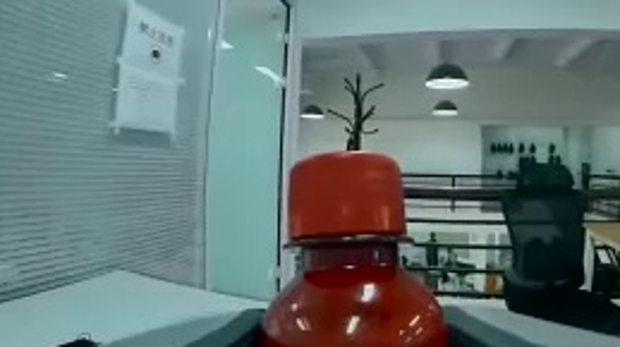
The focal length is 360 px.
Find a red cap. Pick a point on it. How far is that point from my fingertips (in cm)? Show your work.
Where the fingertips would meet: at (369, 303), depth ~ 11.0 cm
Red cap: at (338, 192), depth ~ 7.6 cm
Forward = object depth - fingertip depth = 7.6 - 11.0 = -3.4 cm
Right of the fingertips ~ -0.9 cm
Down from the fingertips ~ -4.2 cm
Distance = sqrt(forward**2 + right**2 + down**2) = sqrt((-3.4)**2 + (-0.9)**2 + (-4.2)**2) = 5.5 cm
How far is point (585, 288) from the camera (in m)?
1.800
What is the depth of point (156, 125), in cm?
128.9
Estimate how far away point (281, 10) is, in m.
2.507
